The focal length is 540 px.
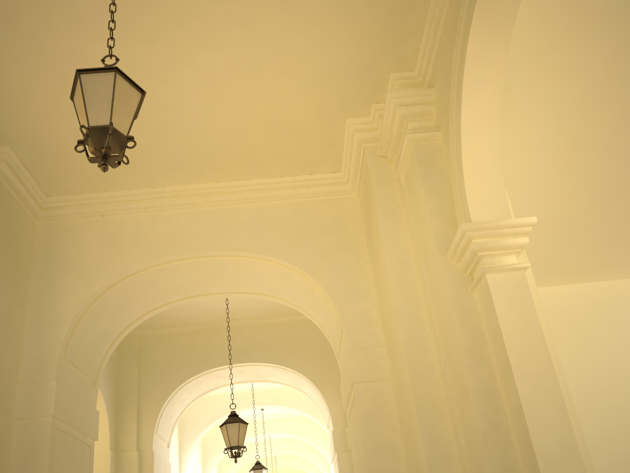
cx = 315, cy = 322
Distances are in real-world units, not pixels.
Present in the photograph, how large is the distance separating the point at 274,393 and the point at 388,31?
12261 mm

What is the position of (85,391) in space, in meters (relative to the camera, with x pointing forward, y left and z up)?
(7.44, 3.17, -0.95)

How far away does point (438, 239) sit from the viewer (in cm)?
531

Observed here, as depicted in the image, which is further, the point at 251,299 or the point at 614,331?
the point at 614,331

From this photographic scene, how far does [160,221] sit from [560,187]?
20.6 feet

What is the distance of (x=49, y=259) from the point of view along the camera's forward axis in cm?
719

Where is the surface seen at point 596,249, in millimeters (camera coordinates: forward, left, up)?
(10814, -5649, 1472)

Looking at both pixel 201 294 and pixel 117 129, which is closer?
pixel 117 129

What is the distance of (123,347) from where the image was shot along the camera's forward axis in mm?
11388

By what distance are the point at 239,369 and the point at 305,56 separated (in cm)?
723

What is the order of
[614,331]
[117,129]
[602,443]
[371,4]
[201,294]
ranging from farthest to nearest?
[614,331] → [602,443] → [201,294] → [371,4] → [117,129]

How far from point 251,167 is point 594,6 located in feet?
14.2

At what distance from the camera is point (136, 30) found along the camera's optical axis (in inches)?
208

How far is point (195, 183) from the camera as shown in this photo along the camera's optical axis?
7.44m

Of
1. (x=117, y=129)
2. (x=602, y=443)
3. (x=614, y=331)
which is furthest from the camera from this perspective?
(x=614, y=331)

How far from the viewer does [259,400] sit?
16.4 metres

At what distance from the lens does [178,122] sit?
641 cm

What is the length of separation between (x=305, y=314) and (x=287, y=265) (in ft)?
4.22

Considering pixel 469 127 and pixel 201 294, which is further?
pixel 201 294

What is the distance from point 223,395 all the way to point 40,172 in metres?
10.5

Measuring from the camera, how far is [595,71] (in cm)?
657

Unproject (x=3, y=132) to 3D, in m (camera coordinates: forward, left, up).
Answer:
(6.25, 3.61, 2.20)

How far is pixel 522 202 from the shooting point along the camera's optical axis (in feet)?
29.5
